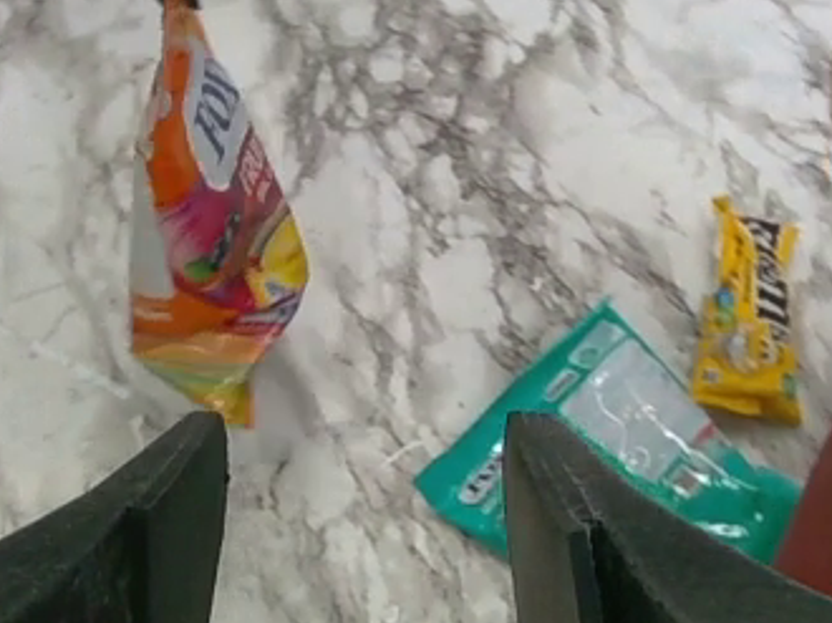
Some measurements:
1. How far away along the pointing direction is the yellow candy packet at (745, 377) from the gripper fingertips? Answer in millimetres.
about 199 mm
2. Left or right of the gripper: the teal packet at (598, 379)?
right
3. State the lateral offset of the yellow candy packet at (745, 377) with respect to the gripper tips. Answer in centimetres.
right by 17.3 cm
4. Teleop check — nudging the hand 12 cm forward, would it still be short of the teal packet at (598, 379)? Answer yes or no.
yes
